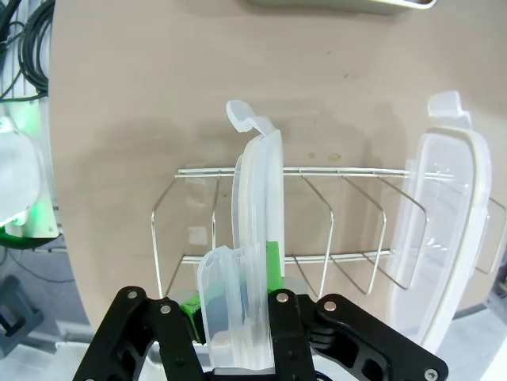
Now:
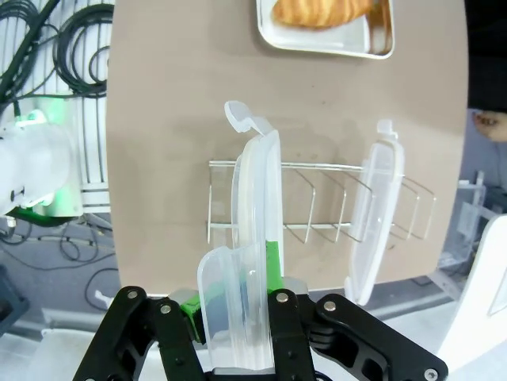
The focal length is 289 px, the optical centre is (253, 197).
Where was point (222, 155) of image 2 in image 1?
[199, 162]
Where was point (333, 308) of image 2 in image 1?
on the gripper
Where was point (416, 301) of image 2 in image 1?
hidden
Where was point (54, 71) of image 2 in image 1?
[21, 72]
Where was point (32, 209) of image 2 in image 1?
[4, 229]
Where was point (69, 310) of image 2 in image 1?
[83, 323]
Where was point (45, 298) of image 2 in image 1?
[59, 311]
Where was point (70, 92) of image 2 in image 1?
[37, 94]
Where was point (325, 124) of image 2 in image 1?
[350, 108]
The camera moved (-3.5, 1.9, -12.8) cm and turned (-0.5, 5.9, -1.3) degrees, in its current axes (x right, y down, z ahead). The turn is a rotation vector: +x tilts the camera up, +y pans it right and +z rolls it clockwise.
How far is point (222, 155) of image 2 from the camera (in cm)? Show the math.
Same point in image 1: (199, 162)
Lens distortion: small
Corrected for the turn = (199, 162) rotated by (0.5, -5.9, 1.3) degrees = (168, 157)
Shift in x = 168 - 222 = -54 px
Pixels from centre = 168 - 253 = -85 px
Depth = (focal length × move right - pixels from centre × move ahead) / shift = (289 × (-3.5) - (-85) × (-12.8)) / (-54) = (-1011.5 - 1088) / (-54) = -2099.5 / (-54) = 38.9 cm
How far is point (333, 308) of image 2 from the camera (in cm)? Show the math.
Same point in image 1: it moves with the camera, so can't triangulate
Depth by eye ≈ 9.9 cm
